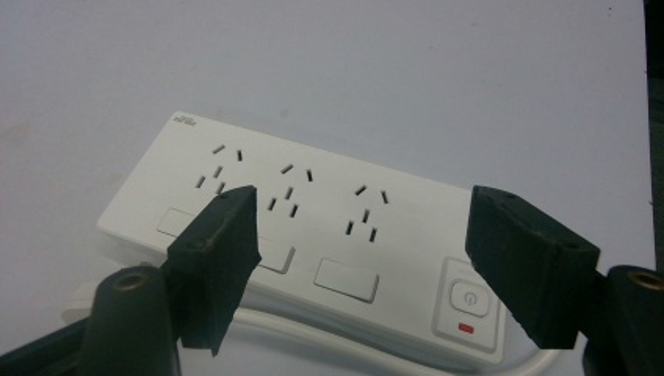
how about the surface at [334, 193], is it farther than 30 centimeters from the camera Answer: no
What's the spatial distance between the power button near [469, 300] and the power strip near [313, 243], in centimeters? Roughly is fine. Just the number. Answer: 8
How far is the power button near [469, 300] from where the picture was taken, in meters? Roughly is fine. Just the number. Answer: 0.16
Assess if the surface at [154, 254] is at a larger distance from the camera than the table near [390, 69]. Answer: no
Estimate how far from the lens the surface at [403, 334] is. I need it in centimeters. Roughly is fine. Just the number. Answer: 15
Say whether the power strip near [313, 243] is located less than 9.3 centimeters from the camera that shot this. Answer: no
